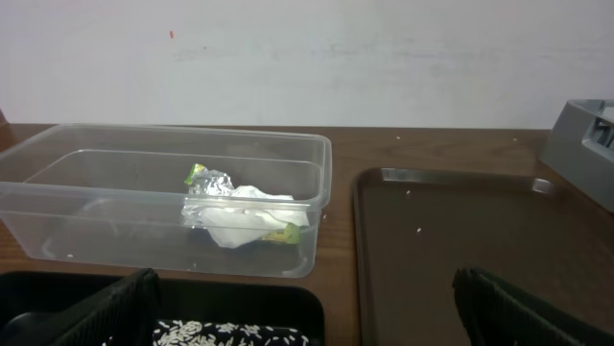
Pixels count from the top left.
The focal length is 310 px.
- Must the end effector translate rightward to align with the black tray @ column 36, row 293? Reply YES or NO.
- NO
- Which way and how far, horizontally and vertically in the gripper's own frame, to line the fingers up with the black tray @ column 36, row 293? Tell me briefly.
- Shift 22.8cm left and 13.2cm down.
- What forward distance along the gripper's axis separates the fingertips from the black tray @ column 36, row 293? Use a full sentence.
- Only counting the approach direction, the black tray @ column 36, row 293 is forward of the fingertip plane by 11.7cm.
